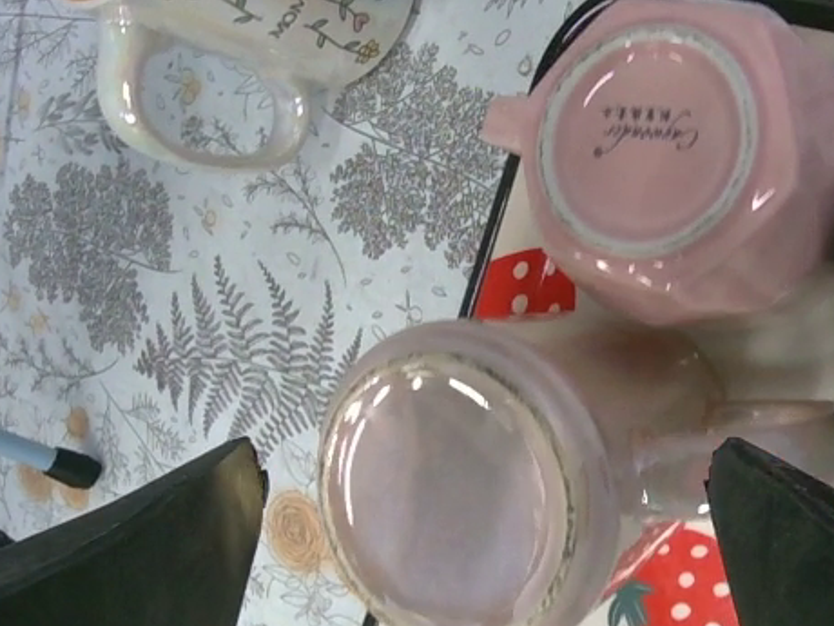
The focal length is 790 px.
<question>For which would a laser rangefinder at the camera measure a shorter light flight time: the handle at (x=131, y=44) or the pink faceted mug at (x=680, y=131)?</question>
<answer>the pink faceted mug</answer>
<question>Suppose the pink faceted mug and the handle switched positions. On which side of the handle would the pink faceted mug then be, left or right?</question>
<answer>left</answer>
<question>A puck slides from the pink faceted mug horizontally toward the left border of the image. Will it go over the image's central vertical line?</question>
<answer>yes</answer>
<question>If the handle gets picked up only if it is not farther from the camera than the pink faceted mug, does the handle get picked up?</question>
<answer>no</answer>
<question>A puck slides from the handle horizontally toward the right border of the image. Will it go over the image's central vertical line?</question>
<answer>yes</answer>
